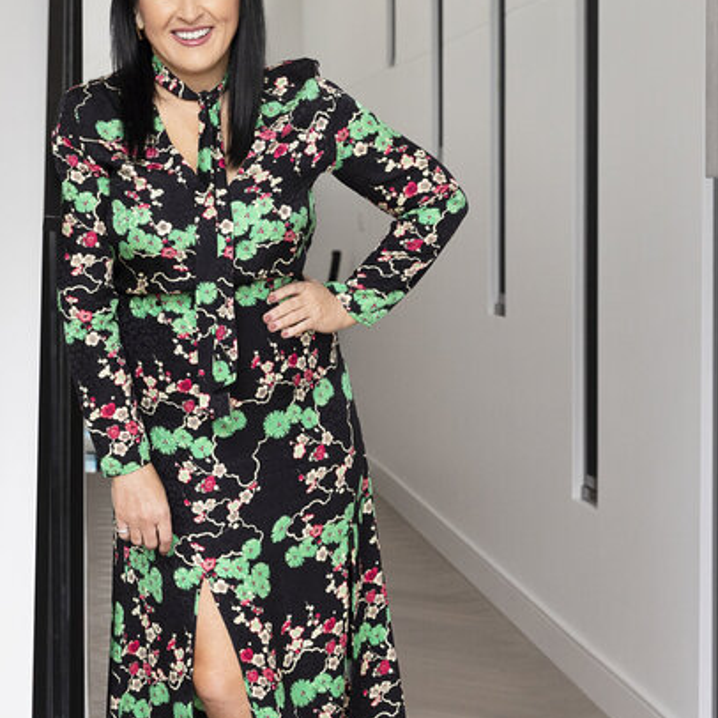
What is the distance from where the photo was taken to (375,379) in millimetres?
7924

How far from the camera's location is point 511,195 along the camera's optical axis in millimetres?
5167

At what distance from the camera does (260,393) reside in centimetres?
246

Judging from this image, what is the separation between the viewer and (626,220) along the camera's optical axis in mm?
3924

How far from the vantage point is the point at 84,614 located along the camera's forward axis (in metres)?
2.66

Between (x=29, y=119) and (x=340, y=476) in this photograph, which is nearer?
(x=340, y=476)

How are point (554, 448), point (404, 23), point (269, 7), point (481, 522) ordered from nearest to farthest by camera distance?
point (554, 448) → point (481, 522) → point (404, 23) → point (269, 7)

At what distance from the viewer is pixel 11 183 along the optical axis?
3499mm

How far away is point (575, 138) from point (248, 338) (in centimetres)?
215

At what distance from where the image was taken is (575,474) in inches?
175

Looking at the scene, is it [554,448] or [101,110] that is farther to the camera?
[554,448]

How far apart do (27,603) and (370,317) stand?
723 mm

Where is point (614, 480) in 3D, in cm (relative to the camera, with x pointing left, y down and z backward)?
(-60, 29, -405)

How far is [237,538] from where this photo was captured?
2.48 metres

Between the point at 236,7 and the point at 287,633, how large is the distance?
90 cm

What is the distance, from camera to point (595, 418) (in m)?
4.40

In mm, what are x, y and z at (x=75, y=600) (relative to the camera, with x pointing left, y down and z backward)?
(427, 364, -2615)

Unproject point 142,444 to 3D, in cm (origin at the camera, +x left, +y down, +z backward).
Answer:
(31, 12, -245)

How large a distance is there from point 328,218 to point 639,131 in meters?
5.29

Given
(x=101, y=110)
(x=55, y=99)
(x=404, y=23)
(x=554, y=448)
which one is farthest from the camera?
(x=404, y=23)

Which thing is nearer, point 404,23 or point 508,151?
point 508,151

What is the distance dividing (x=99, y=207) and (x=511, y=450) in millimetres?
2940

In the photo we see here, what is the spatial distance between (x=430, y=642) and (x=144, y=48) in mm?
2718
